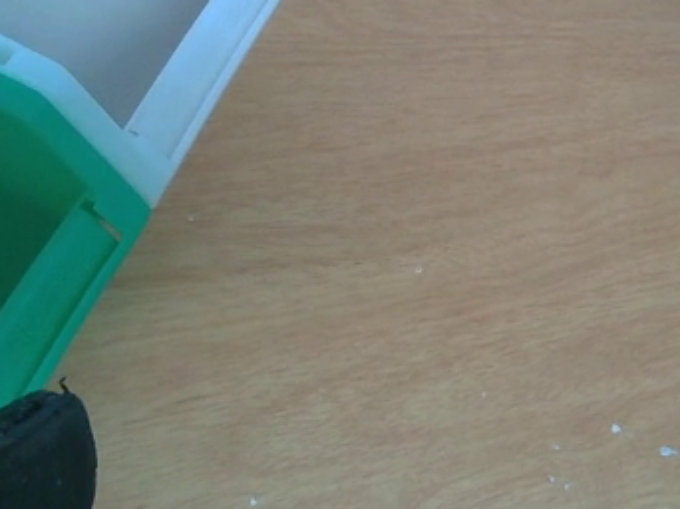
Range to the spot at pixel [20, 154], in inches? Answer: 10.3 in
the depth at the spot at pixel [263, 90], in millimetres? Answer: 347 mm
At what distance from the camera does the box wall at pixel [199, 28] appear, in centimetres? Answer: 29.9 cm
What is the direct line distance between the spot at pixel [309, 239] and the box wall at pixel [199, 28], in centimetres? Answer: 9.7 cm
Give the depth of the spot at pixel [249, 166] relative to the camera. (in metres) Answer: 0.337 m
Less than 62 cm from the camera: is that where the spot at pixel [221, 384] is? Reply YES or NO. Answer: YES
